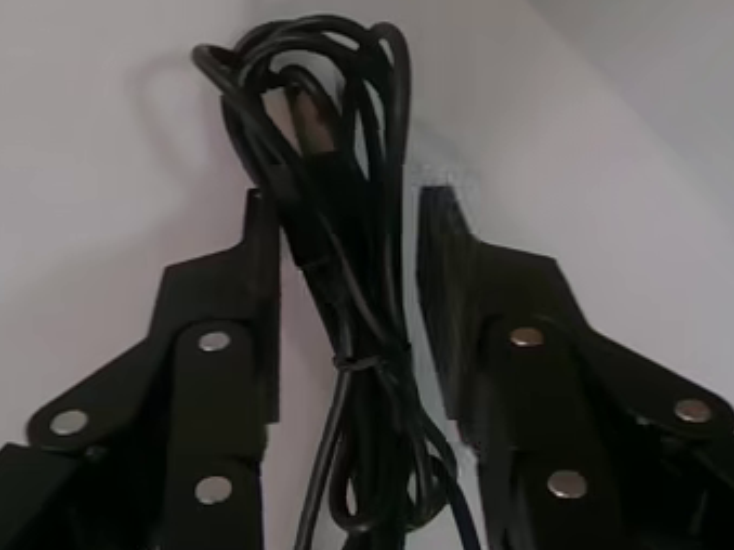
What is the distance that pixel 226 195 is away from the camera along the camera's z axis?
16.6 cm

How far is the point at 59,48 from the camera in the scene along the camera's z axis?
149 millimetres

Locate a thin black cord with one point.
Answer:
(336, 94)

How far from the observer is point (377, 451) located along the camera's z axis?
0.161 meters

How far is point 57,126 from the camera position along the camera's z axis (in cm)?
15.0

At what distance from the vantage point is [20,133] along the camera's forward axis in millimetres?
147

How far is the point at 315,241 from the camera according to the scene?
0.158m

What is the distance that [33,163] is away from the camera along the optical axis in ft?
0.487

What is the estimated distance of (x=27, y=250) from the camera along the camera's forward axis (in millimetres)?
149
